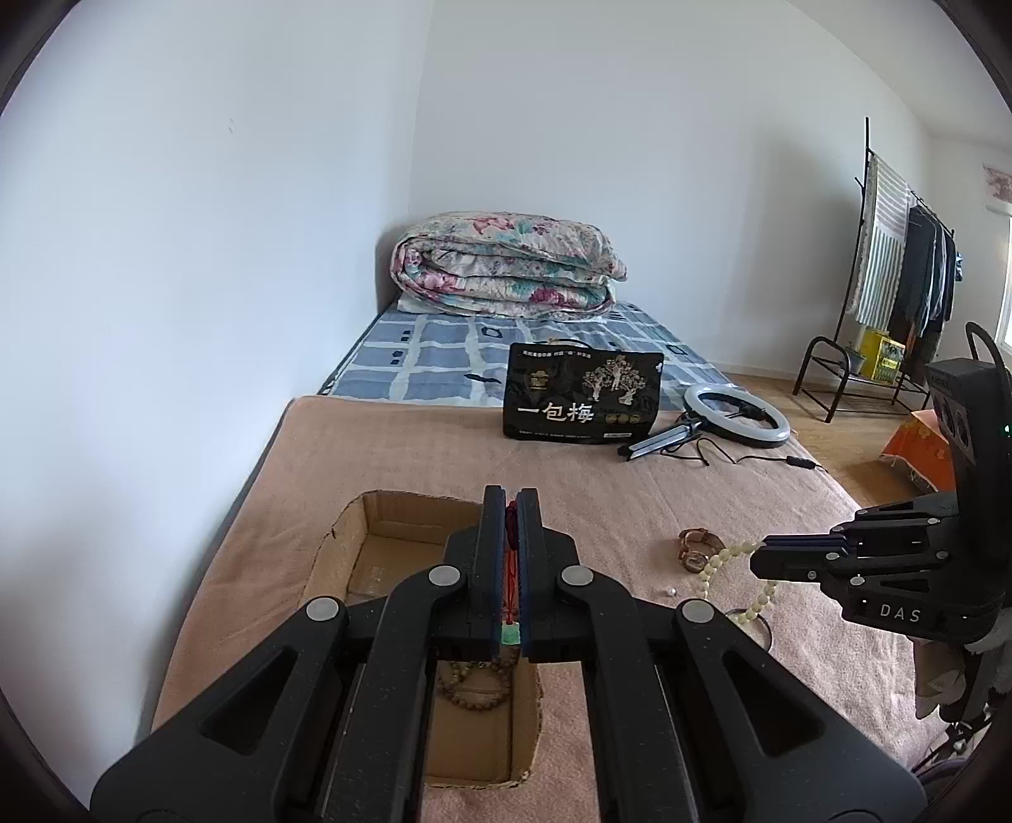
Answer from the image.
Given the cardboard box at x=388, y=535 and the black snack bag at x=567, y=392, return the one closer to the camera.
cardboard box

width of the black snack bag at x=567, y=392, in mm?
146

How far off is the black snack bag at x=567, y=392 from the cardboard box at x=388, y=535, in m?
0.319

